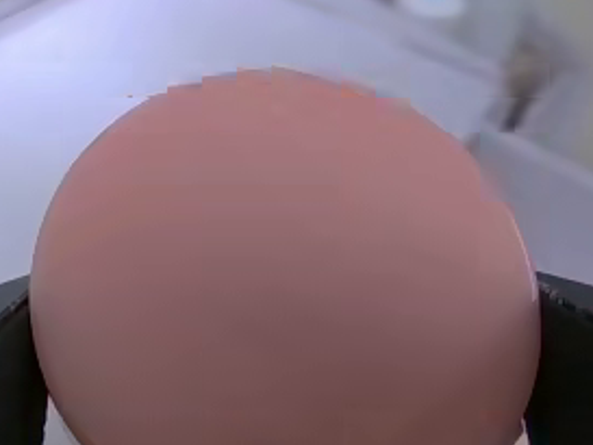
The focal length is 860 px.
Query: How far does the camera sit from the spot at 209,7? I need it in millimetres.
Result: roughly 259 mm
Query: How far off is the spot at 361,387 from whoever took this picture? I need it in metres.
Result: roughly 0.084 m
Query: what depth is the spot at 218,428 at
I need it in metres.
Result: roughly 0.082 m
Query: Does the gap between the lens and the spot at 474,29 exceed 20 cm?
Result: yes
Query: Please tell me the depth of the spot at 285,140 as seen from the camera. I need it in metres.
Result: roughly 0.095 m
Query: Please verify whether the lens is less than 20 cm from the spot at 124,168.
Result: yes
